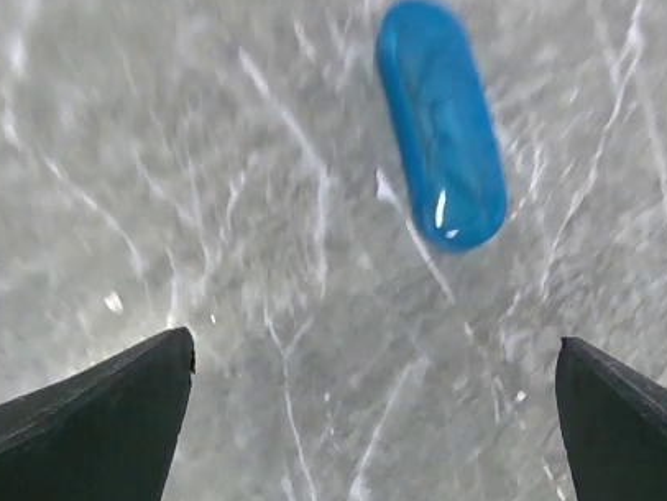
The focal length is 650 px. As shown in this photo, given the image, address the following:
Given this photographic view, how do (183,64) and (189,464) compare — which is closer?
(189,464)

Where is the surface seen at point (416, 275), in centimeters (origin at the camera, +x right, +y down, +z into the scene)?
(5.4, 1.6, 41.3)

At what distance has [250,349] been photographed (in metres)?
0.389

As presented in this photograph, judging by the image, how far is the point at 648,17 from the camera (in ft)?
1.550

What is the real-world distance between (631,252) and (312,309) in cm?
23.1

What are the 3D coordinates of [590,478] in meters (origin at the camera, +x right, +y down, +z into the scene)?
(0.050, 0.045, 0.120)

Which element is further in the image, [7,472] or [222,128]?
[222,128]

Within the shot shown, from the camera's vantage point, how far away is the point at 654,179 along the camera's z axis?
1.483 ft

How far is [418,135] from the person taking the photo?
386 millimetres

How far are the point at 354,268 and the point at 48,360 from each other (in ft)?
0.597

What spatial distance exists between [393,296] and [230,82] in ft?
0.551

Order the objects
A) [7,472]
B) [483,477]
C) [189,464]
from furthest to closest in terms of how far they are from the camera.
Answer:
[483,477], [189,464], [7,472]

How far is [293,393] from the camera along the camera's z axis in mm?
389

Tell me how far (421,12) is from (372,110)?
0.224 feet

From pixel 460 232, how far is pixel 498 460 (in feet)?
0.496

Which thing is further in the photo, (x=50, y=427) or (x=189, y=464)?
(x=189, y=464)

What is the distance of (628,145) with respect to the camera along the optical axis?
1.485 feet

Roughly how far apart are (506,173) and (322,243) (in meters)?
0.137

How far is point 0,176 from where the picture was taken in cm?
38.3

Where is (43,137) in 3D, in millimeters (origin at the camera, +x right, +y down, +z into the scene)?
(-166, -65, 390)

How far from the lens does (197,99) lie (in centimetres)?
40.8

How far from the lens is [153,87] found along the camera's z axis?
40.4 centimetres

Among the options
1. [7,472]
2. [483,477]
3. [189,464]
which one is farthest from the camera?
[483,477]
